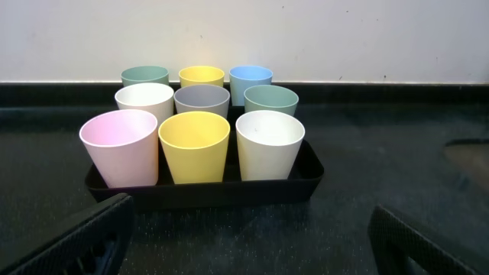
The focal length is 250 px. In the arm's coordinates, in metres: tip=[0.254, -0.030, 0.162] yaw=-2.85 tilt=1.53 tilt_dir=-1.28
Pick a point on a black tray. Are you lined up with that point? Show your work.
Black tray: pixel (233, 192)
Where the gripper would land if lowered straight down: below the picture
Gap right in the picture ≈ -0.010 m
Gap up in the picture ≈ 0.137 m
Picture right, in the arm's axes = (cos(yaw), sin(yaw)) = (cos(-2.85), sin(-2.85)) = (-0.958, -0.287)
Picture up, in the arm's axes = (-sin(yaw), cos(yaw)) = (0.287, -0.958)
Move = gap right · picture right + gap up · picture up = -0.010 · (-0.958, -0.287) + 0.137 · (0.287, -0.958) = (0.049, -0.128) m
New position = tip + move = (0.254, -0.030) + (0.049, -0.128) = (0.303, -0.158) m
Distance to move = √(0.049² + (-0.128)²) = 0.137 m
Lined up (within 0.02 m)? 0.137 ≥ 0.02, so no
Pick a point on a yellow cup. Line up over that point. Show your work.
Yellow cup: pixel (194, 131)
Where the gripper would land if lowered straight down: below the picture
Gap right in the picture ≈ -0.064 m
Gap up in the picture ≈ 0.191 m
Picture right, in the arm's axes = (cos(yaw), sin(yaw)) = (cos(-2.85), sin(-2.85)) = (-0.958, -0.287)
Picture up, in the arm's axes = (-sin(yaw), cos(yaw)) = (0.287, -0.958)
Move = gap right · picture right + gap up · picture up = -0.064 · (-0.958, -0.287) + 0.191 · (0.287, -0.958) = (0.116, -0.165) m
New position = tip + move = (0.254, -0.030) + (0.116, -0.165) = (0.370, -0.195) m
Distance to move = √(0.116² + (-0.165)²) = 0.202 m
Already lined up (within 0.02 m)? 0.202 ≥ 0.02, so no
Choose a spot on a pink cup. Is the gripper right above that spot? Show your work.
Pink cup: pixel (118, 134)
Where the gripper would land if lowered straight down: below the picture
Gap right in the picture ≈ -0.149 m
Gap up in the picture ≈ 0.173 m
Picture right, in the arm's axes = (cos(yaw), sin(yaw)) = (cos(-2.85), sin(-2.85)) = (-0.958, -0.287)
Picture up, in the arm's axes = (-sin(yaw), cos(yaw)) = (0.287, -0.958)
Move = gap right · picture right + gap up · picture up = -0.149 · (-0.958, -0.287) + 0.173 · (0.287, -0.958) = (0.192, -0.123) m
New position = tip + move = (0.254, -0.030) + (0.192, -0.123) = (0.446, -0.153) m
Distance to move = √(0.192² + (-0.123)²) = 0.228 m
Lined up (within 0.02 m)? 0.228 ≥ 0.02, so no
